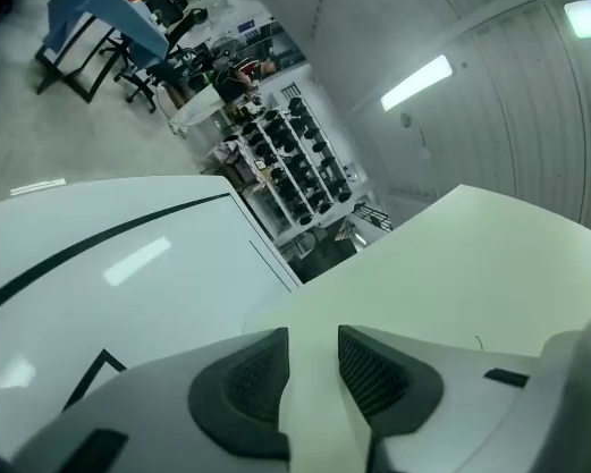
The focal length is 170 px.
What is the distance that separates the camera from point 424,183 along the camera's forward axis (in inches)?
93.43

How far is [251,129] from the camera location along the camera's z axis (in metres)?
2.55

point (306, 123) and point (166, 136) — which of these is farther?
point (306, 123)

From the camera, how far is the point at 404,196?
9.677 feet

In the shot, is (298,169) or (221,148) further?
(298,169)

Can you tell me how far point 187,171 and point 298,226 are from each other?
2.10 meters

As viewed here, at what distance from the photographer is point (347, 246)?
5.117 ft

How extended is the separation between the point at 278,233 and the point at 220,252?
10.801 ft

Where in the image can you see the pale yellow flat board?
(479, 265)

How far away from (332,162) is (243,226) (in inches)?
114.42

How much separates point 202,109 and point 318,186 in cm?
211.3

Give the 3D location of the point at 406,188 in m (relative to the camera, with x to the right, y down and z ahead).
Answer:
(2.208, -0.987, 2.980)

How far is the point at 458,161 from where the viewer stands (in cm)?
150.6

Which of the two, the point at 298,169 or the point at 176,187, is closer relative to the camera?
the point at 176,187

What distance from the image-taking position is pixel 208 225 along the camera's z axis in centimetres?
25.1

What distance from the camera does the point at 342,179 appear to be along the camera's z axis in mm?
2902

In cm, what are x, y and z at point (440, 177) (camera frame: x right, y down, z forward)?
(211.5, -90.7, 196.4)

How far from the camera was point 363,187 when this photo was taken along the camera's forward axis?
353.5 cm
